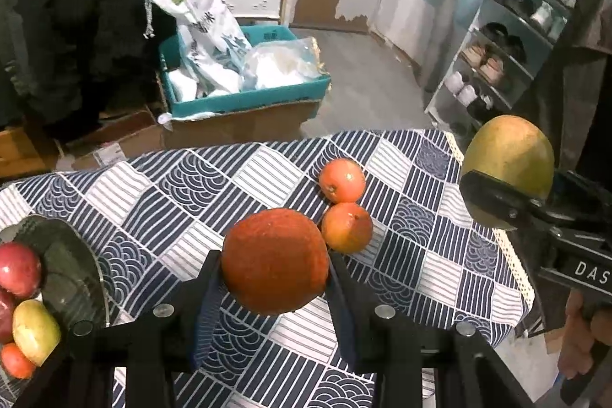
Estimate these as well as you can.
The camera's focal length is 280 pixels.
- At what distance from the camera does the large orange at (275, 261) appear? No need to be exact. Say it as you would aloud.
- ten centimetres
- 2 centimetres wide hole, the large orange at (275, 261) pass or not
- no
